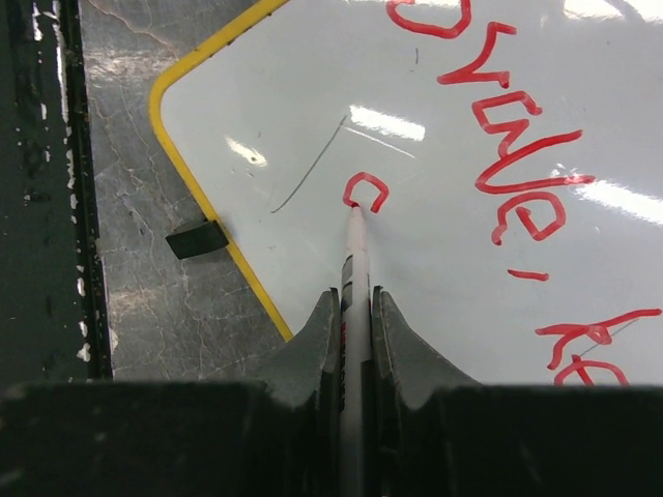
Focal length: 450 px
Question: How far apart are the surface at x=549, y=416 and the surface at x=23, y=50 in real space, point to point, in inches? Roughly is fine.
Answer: roughly 10 in

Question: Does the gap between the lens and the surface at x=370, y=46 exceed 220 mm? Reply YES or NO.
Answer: NO

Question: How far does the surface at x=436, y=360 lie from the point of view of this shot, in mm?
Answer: Approximately 88 mm.

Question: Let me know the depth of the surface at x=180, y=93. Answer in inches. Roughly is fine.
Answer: Approximately 8 in.

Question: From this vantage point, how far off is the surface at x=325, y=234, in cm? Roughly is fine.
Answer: That's 20 cm.

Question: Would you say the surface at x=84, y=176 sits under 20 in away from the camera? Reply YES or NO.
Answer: YES

